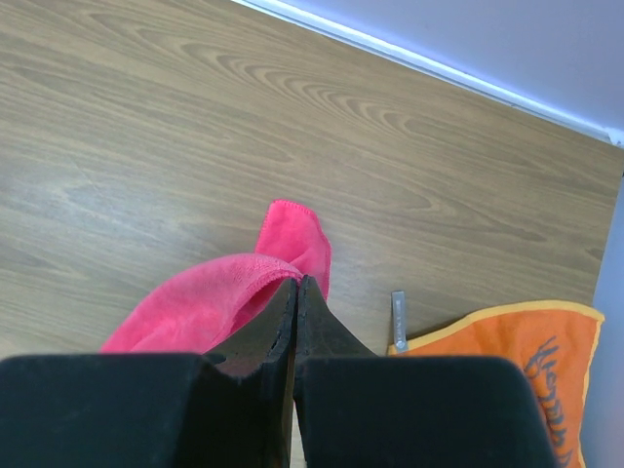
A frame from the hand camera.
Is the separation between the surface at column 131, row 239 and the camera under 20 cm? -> no
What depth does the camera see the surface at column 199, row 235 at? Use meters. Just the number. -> 0.369
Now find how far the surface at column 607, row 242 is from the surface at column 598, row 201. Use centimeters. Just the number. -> 4.7
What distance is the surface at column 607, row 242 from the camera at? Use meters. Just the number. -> 0.424
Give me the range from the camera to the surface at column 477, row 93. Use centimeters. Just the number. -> 41.4
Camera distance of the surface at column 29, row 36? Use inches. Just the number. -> 14.2
